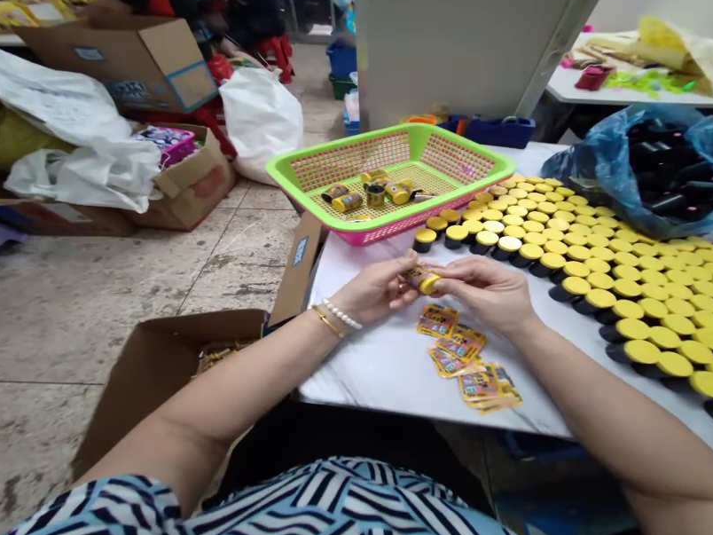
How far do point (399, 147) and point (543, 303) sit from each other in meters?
0.46

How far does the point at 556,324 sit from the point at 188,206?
1503 millimetres

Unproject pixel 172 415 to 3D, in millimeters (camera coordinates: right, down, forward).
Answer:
(-176, 187, 299)

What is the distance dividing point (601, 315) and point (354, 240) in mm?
369

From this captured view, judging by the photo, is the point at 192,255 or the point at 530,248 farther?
the point at 192,255

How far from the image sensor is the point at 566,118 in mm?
892

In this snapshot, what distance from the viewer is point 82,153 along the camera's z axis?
4.010 feet

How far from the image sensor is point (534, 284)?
0.40 metres

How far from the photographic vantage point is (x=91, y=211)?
1.33 m

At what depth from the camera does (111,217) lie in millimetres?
1363

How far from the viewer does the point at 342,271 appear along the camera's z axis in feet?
1.43

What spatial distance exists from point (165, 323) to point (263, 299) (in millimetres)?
352

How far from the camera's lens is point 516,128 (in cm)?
63.3

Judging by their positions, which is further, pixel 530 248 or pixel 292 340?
pixel 530 248

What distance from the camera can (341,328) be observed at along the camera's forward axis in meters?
0.33

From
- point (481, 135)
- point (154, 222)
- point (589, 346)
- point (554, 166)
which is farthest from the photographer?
point (154, 222)

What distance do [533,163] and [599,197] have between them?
0.22 meters

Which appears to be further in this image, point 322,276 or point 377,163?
point 377,163

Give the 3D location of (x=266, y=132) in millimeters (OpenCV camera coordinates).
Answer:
(-444, -891, 1437)

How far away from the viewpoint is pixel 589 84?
2.643 ft

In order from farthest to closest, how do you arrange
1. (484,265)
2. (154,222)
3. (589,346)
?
(154,222) > (589,346) > (484,265)

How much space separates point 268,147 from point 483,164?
4.304 ft

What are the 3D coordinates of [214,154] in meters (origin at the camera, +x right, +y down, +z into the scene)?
(-0.671, -0.713, 1.397)
